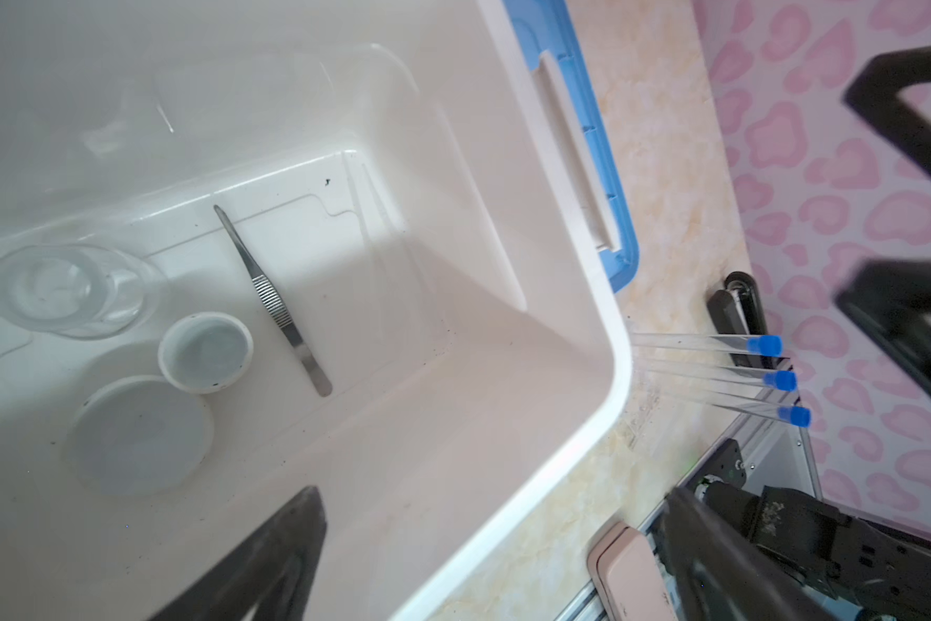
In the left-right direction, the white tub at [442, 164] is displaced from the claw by 0.026 meters to the left.
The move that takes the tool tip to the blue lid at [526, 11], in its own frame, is 0.043 meters to the right, 0.178 meters up and 0.394 meters forward.
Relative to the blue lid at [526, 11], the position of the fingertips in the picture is lower.
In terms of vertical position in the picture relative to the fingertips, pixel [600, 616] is further down.
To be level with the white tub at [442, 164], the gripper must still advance 0.166 meters.
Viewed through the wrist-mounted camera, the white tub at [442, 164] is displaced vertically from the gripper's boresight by 0.062 meters up.
